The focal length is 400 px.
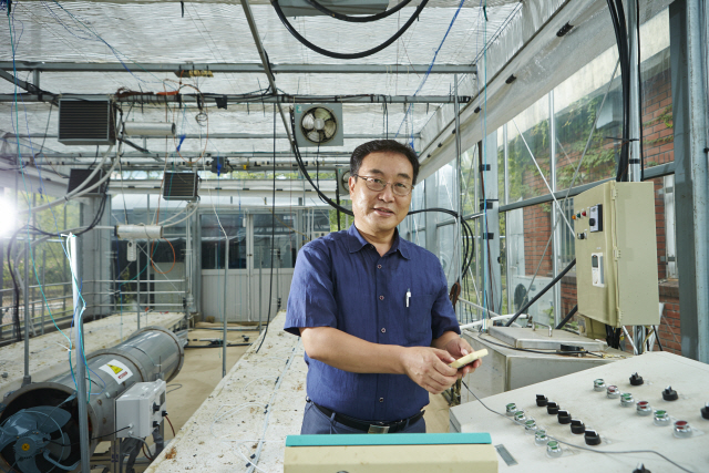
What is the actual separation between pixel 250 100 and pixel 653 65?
2677 mm

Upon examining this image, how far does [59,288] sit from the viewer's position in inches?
269

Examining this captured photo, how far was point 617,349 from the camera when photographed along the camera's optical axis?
1629 millimetres

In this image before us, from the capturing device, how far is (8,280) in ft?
19.5

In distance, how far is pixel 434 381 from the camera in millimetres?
896

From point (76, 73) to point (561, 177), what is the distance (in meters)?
3.95

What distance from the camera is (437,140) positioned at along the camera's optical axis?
423 cm

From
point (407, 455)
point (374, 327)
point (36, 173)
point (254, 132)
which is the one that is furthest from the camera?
point (36, 173)

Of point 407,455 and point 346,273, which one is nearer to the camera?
point 407,455

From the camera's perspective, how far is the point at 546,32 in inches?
78.1

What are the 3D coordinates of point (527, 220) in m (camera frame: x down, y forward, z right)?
(-0.13, 3.39, 1.46)

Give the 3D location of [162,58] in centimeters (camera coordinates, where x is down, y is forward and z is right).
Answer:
(-135, 305, -145)

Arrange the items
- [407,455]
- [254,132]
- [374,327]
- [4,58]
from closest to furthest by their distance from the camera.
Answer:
[407,455] → [374,327] → [4,58] → [254,132]

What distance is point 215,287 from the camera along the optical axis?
29.3 feet

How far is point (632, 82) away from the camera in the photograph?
157cm

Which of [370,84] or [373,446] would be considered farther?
[370,84]

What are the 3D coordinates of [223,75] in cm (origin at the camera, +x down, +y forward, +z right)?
(-136, 341, -111)

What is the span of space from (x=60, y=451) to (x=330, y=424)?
6.90ft

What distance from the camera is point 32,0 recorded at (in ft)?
7.48

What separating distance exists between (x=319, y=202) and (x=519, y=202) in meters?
5.29

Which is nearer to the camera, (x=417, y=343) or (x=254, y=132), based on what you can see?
(x=417, y=343)

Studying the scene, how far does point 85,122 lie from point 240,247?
6162 mm

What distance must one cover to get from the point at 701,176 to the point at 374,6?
1.34 m
